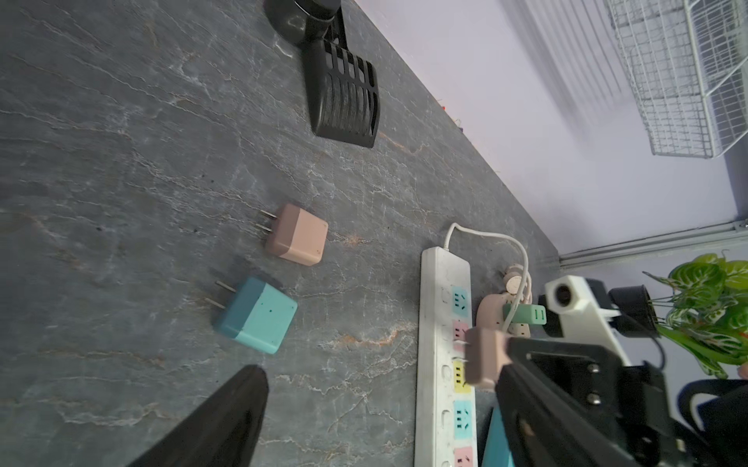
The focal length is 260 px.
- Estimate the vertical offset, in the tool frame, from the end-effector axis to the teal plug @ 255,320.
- Down by 2.0 inches
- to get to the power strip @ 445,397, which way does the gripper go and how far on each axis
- Right by 2.9 inches, then down by 7.6 inches, then forward by 4.6 inches
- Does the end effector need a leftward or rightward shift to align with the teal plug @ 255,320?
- Left
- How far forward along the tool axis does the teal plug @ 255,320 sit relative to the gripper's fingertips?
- 3.1 inches
